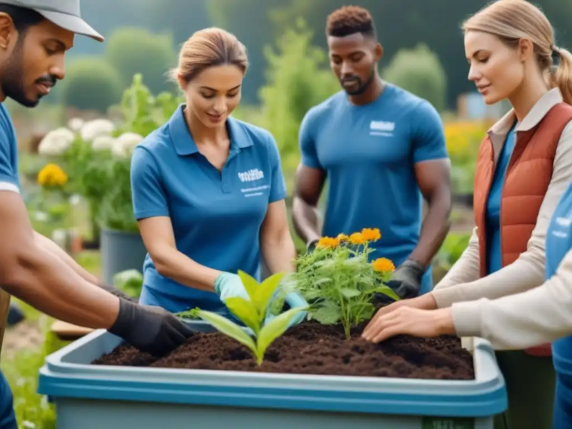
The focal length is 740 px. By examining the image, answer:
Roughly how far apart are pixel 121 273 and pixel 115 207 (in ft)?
1.13

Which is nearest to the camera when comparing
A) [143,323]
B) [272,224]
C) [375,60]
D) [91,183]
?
[143,323]

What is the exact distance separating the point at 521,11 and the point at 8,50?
1108 mm

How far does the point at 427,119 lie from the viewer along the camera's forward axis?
7.80ft

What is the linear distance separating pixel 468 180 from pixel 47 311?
332 centimetres

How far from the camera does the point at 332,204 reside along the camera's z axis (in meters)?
2.46

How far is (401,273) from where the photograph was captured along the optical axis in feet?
6.89

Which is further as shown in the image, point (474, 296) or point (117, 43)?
point (117, 43)

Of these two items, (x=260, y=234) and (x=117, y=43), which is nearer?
(x=260, y=234)

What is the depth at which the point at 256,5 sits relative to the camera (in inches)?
152

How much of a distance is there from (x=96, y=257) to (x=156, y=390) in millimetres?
3794

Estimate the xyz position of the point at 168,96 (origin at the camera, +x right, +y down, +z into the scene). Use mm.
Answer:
(-553, -556, 3506)

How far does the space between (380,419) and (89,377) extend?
0.49 metres

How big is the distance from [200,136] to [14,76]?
2.10 ft

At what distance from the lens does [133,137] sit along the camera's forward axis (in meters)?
3.40

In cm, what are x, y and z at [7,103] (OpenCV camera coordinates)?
(-177, -71, 472)

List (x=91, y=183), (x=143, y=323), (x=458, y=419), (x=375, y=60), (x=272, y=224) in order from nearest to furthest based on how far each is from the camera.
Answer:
(x=458, y=419), (x=143, y=323), (x=272, y=224), (x=375, y=60), (x=91, y=183)

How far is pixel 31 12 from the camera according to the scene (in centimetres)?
137

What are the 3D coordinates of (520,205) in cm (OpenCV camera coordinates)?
(51, -2, 162)

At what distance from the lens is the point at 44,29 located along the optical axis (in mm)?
1386

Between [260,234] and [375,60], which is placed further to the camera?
[375,60]

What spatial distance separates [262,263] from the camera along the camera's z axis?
2707mm

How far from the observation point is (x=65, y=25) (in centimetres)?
137
